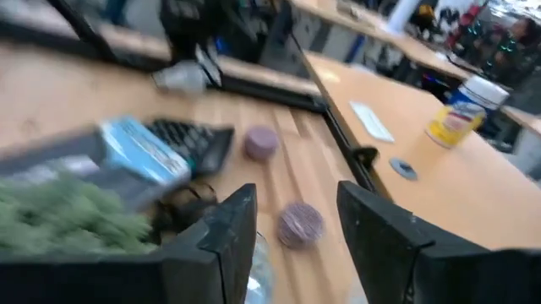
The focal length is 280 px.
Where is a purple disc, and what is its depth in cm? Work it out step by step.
Position in the image: (301, 219)
Opposite edges: (300, 203), (300, 247)
Apparent span = 247 − 203 = 44 px
Actual span ≈ 6.0 cm
Distance from the camera = focal length × actual span ÷ apparent span = 280 × 6.0 ÷ 44 = 38.2 cm
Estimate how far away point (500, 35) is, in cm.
262.9
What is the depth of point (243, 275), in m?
0.088
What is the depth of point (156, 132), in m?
0.416
